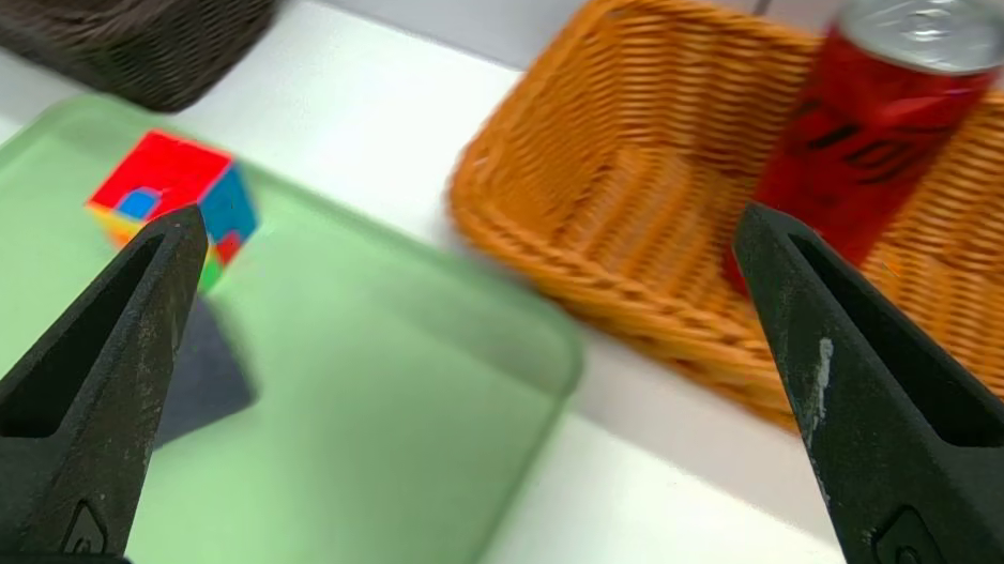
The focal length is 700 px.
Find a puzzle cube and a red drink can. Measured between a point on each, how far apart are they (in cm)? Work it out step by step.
Puzzle cube: pixel (172, 188), depth ~ 34.8 cm
Red drink can: pixel (879, 119), depth ~ 24.1 cm
Offset across the image ~ 28.3 cm
Depth offset = 34.8 - 24.1 = 10.7 cm
Straight-line distance = sqrt(offset across the image**2 + depth offset**2) = sqrt(28.3**2 + 10.7**2) = 30.3 cm
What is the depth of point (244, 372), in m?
0.319
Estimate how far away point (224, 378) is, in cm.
31.0
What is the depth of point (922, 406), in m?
0.080
